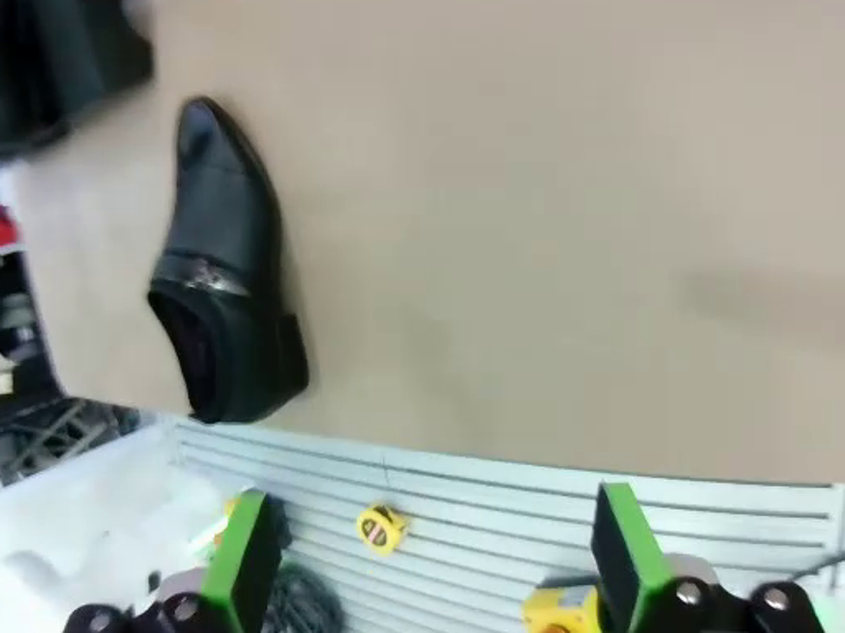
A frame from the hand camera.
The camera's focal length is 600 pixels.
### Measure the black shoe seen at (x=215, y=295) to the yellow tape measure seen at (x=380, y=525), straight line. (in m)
0.38 m

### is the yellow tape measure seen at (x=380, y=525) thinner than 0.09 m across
Yes

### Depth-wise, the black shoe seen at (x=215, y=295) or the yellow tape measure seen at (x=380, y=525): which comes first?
The black shoe

